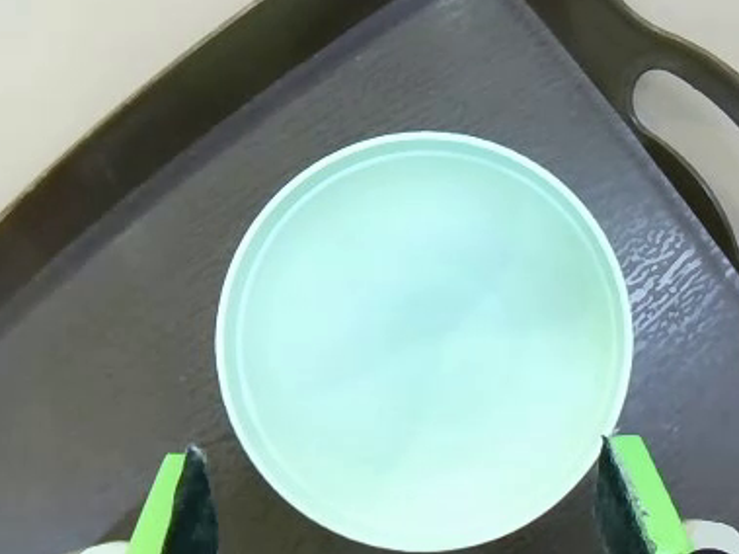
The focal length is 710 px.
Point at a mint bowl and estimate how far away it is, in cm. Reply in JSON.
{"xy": [424, 338], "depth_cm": 19.3}
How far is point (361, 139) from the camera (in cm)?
25.2
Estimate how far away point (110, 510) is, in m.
0.242
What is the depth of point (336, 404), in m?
0.191
